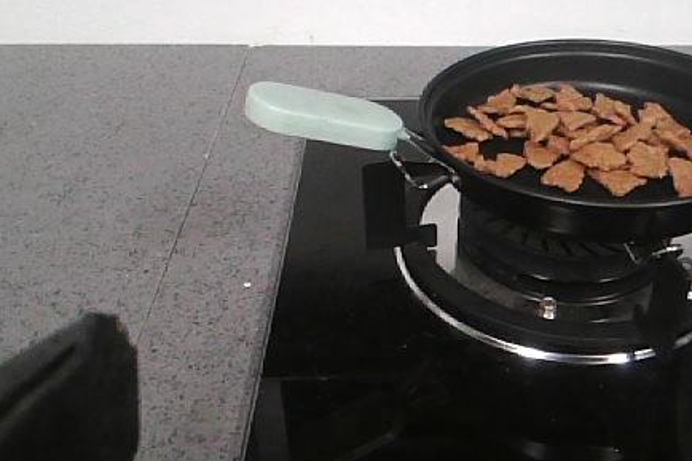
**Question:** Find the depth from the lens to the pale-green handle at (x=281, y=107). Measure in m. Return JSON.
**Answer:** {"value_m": 0.302}

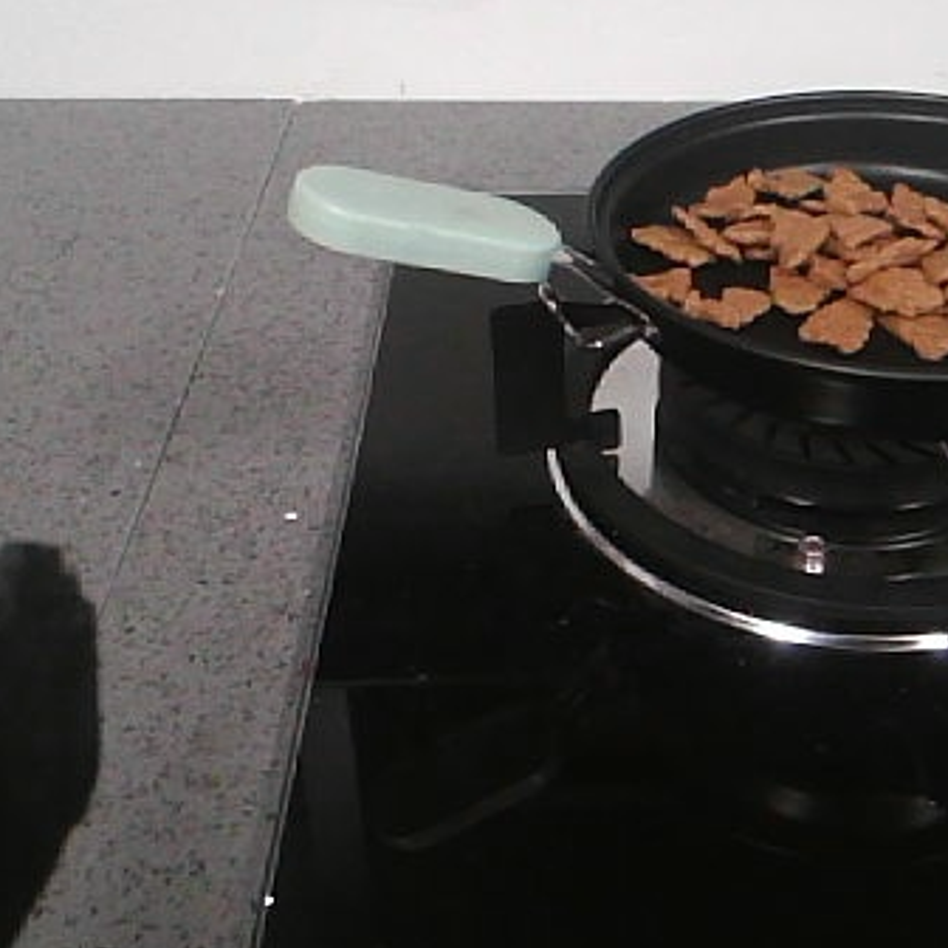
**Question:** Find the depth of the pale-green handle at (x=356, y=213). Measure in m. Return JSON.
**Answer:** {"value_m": 0.312}

